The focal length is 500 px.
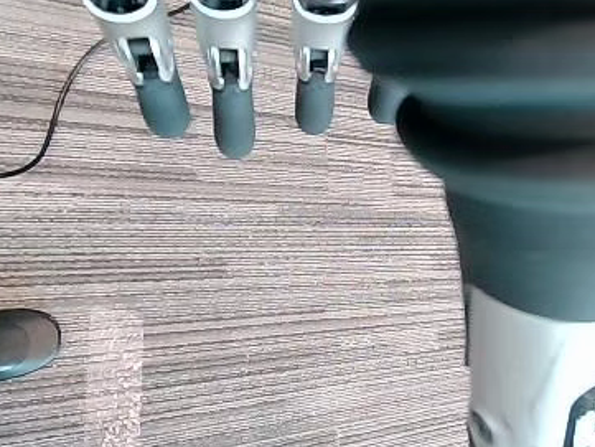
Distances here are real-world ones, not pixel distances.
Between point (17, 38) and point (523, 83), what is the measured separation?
61.4cm

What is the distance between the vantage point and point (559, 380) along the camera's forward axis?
6.5cm

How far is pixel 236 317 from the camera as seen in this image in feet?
2.079

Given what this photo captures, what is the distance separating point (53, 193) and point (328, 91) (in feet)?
1.582

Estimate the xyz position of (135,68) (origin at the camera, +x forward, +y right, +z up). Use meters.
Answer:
(0.148, -0.047, 0.045)

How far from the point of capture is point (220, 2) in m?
0.122

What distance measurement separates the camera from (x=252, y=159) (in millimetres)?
670

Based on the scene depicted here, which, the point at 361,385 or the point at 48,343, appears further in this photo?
the point at 361,385

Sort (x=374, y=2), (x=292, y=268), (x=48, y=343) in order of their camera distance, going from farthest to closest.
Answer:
(x=292, y=268)
(x=48, y=343)
(x=374, y=2)

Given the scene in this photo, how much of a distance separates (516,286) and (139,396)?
587 mm

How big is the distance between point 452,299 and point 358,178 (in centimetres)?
24.5

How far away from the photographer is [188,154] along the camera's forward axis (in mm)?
627

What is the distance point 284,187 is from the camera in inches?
26.94

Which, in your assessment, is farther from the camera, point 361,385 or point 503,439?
point 361,385

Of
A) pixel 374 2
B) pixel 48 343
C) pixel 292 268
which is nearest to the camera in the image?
pixel 374 2

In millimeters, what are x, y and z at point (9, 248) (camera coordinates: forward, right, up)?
(537, -305, -26)

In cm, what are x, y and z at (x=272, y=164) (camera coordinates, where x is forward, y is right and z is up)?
(68.2, -3.5, 8.2)

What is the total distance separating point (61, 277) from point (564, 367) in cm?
56.9

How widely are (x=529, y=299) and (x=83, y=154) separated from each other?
58.4 cm

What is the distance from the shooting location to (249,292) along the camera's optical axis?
64.5 centimetres

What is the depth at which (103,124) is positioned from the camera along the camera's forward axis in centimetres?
58.3

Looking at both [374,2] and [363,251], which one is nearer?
[374,2]

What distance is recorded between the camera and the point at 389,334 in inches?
28.41
